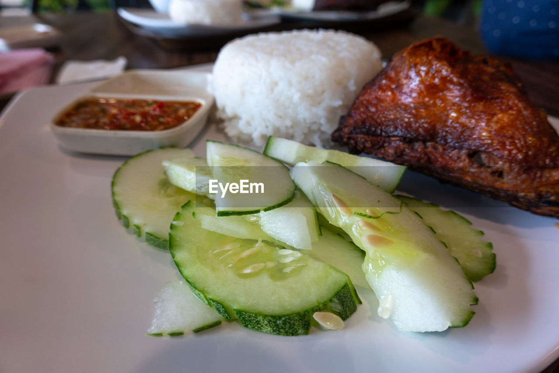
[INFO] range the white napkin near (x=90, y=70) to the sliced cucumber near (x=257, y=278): 25.7 cm
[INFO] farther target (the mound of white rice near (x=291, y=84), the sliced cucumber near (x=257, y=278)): The mound of white rice
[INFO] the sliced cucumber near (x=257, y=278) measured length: 6.1 cm
